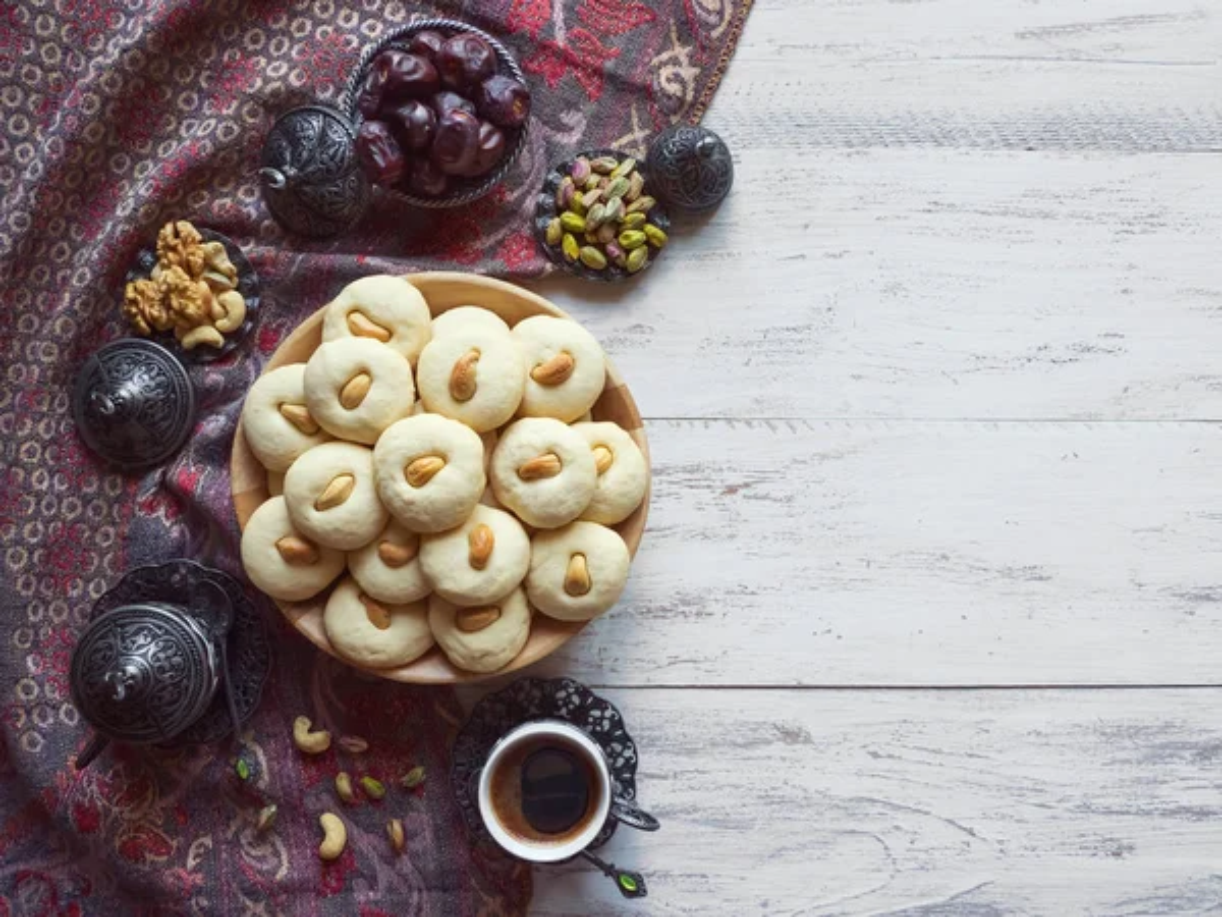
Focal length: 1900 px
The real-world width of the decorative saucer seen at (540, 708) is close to 103 mm.
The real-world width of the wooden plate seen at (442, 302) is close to 231 mm.
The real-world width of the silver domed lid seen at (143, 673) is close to 80 mm.
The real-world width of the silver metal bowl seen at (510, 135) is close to 108 mm.
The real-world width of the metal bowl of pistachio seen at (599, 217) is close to 81 mm.
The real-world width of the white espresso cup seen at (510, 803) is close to 75 mm.
